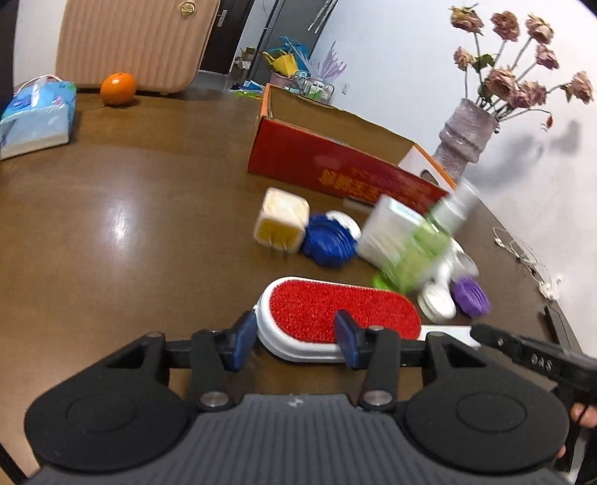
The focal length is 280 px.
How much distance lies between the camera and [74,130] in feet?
0.86

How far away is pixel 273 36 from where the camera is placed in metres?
2.29

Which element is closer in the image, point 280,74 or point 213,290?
point 213,290

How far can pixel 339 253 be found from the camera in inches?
9.48

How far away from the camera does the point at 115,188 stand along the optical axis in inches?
8.73

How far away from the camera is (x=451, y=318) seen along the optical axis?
0.27 meters

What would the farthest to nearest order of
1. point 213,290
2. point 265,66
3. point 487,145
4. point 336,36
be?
point 265,66
point 336,36
point 487,145
point 213,290

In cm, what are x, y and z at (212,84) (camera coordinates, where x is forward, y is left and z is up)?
(314.8, 114.4, 218.5)

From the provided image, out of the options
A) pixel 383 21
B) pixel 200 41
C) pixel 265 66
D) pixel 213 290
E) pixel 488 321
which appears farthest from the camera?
pixel 265 66

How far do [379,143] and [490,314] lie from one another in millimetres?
391

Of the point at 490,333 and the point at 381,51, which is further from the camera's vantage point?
the point at 381,51

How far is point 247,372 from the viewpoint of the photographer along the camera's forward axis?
15.7 cm

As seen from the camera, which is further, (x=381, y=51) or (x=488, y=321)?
(x=381, y=51)

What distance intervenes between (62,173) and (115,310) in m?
0.18

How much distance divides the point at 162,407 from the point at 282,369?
0.13m

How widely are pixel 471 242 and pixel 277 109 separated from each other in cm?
43.8

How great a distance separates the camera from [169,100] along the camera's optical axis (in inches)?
16.40

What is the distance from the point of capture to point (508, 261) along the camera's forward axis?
48.0cm

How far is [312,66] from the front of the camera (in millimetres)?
2375

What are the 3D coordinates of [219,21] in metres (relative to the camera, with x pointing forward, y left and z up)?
(3.155, 1.226, 3.545)

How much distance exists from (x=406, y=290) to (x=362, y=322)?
9.9cm

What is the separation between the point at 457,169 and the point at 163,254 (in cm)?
75.3

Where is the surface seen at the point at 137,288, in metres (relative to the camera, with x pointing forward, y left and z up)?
(0.167, 0.109, -0.028)
